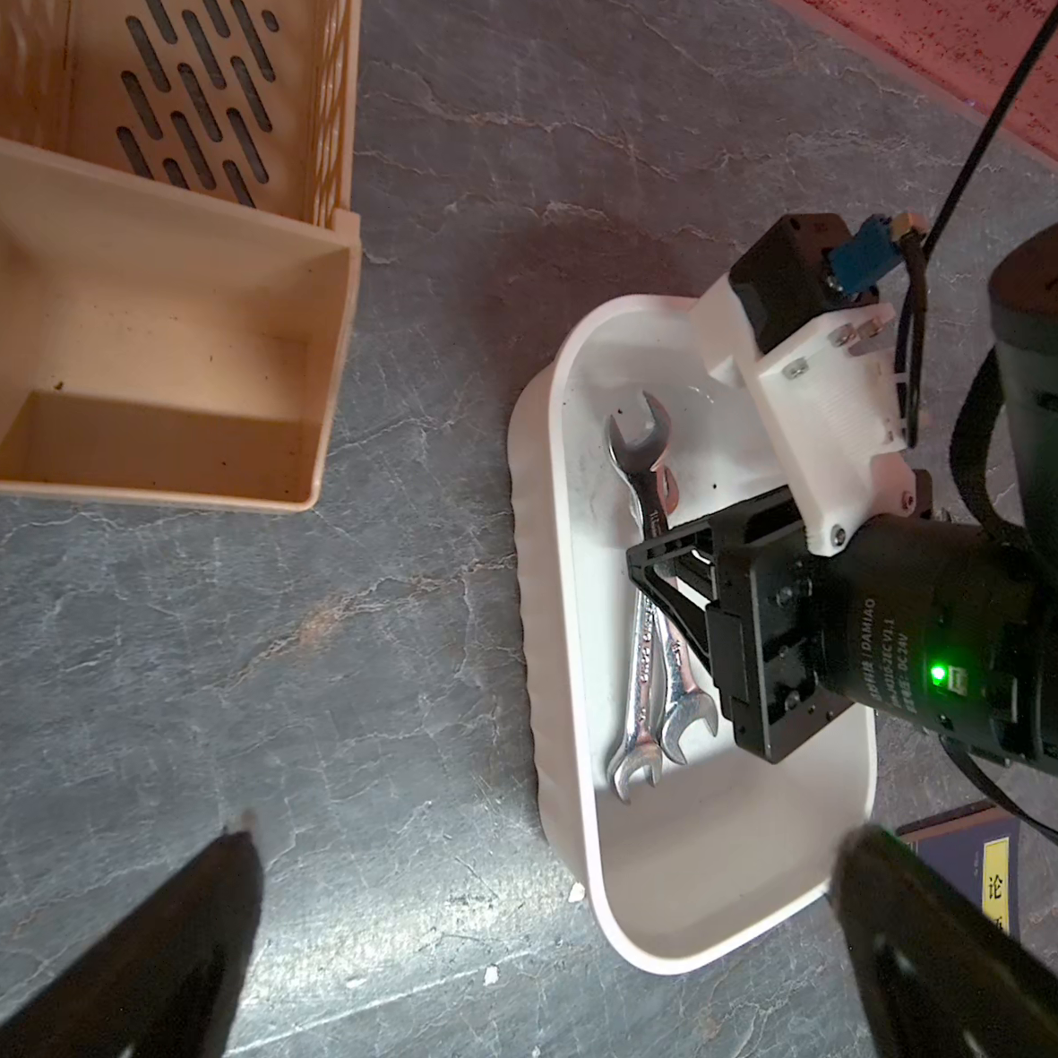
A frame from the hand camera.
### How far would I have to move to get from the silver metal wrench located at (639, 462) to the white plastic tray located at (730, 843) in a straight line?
7.1 inches

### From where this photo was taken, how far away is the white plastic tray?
11.6 inches

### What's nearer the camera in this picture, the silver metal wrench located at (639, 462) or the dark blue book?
The silver metal wrench

